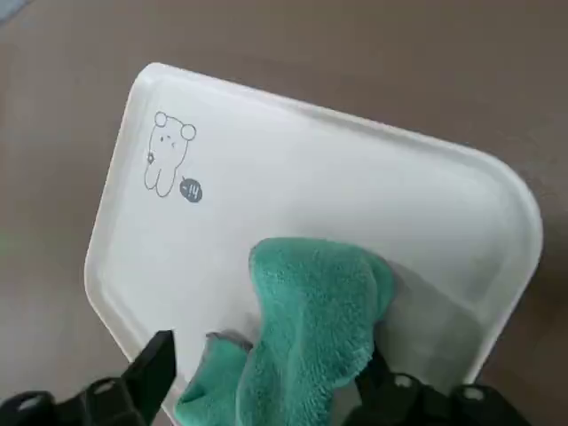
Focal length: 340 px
Which one is closer to the lens, the bunched cloth at (311, 328) or point (301, 121), in this image?
A: point (301, 121) B: the bunched cloth at (311, 328)
B: the bunched cloth at (311, 328)
I want to know how far point (61, 157) is from the camera.
A: 11.8 cm B: 21.9 cm C: 40.5 cm
C: 40.5 cm
Camera-to-point (307, 305) range?
A: 29.2 cm B: 61.2 cm C: 13.9 cm
C: 13.9 cm
